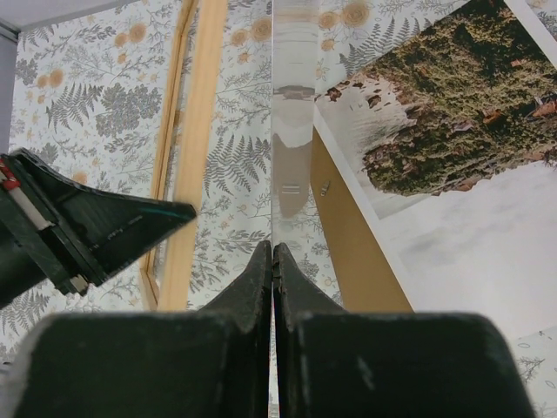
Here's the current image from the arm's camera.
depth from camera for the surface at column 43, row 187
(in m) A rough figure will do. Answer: 0.22 m.
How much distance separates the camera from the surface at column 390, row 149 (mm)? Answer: 460 mm.
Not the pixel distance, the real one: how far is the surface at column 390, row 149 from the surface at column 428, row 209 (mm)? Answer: 94 mm.
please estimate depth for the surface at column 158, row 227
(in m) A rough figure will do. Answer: 0.26 m.
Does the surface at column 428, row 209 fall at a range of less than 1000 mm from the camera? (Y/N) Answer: Y.
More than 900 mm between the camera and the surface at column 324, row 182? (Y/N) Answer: N.
